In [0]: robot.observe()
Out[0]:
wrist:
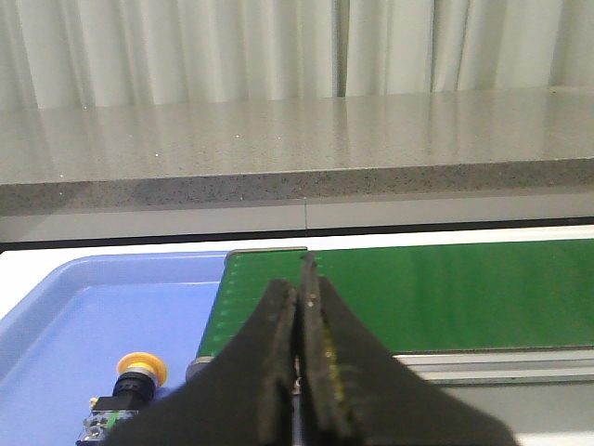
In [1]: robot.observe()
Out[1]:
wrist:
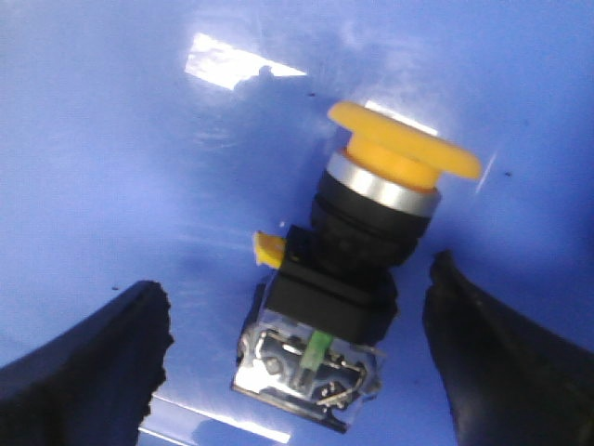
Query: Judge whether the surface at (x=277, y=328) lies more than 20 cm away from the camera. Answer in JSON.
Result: {"answer": false}
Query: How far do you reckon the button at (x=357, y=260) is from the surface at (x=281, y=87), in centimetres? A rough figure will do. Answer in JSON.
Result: {"answer_cm": 5}
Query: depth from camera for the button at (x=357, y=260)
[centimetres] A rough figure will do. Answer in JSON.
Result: {"answer_cm": 11}
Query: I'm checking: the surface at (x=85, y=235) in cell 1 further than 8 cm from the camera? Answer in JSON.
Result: {"answer": true}
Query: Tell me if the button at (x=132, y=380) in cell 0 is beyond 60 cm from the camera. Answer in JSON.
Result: {"answer": false}
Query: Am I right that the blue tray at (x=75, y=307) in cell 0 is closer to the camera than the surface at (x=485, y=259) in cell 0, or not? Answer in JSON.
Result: {"answer": false}
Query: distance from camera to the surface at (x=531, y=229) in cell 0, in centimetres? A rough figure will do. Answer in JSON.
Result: {"answer_cm": 61}
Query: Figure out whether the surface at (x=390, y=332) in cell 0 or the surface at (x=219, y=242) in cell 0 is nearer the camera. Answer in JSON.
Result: {"answer": "surface at (x=390, y=332) in cell 0"}
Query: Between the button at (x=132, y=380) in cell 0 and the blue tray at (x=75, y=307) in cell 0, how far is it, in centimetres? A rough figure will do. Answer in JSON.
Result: {"answer_cm": 18}
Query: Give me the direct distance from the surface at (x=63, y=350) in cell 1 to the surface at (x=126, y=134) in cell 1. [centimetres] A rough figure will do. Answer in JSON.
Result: {"answer_cm": 7}
